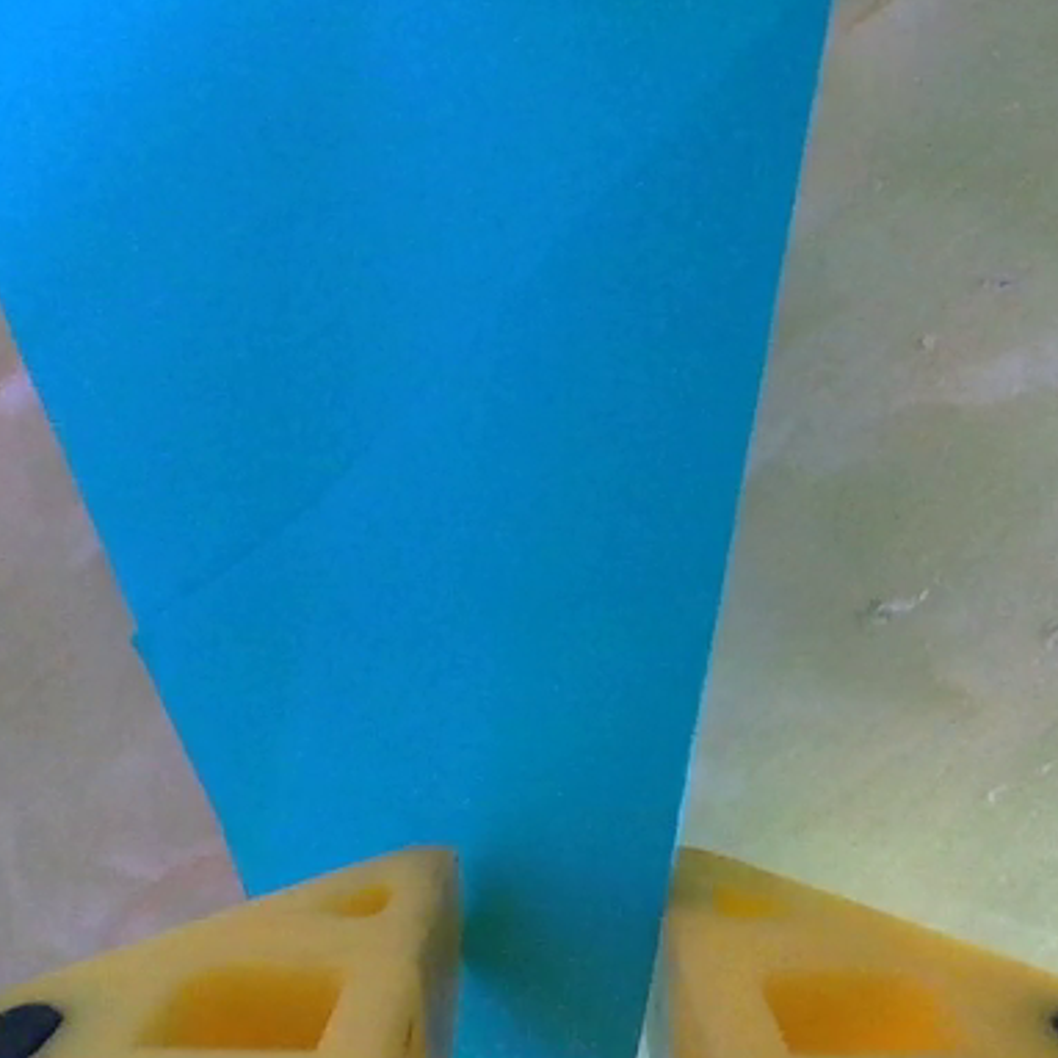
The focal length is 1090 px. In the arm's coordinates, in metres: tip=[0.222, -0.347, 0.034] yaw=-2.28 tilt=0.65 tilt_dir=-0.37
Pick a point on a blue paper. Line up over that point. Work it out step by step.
Blue paper: pixel (374, 158)
Going straight down, the gripper lands at: (595, 798)
Offset right in the picture ≈ -0.024 m
Offset up in the picture ≈ 0.070 m
Picture right, in the arm's axes = (cos(yaw), sin(yaw)) = (cos(-2.28), sin(-2.28)) = (-0.651, -0.759)
Picture up, in the arm's axes = (-sin(yaw), cos(yaw)) = (0.759, -0.651)
Move = offset right × picture right + offset up × picture up = -0.024 × (-0.651, -0.759) + 0.070 × (0.759, -0.651) = (0.069, -0.027) m
New position = tip + move = (0.222, -0.347) + (0.069, -0.027) = (0.291, -0.374) m
Distance to move = √(0.069² + (-0.027)²) = 0.074 m
Lined up before moving (within 0.02 m)? 0.074 ≥ 0.02, so no
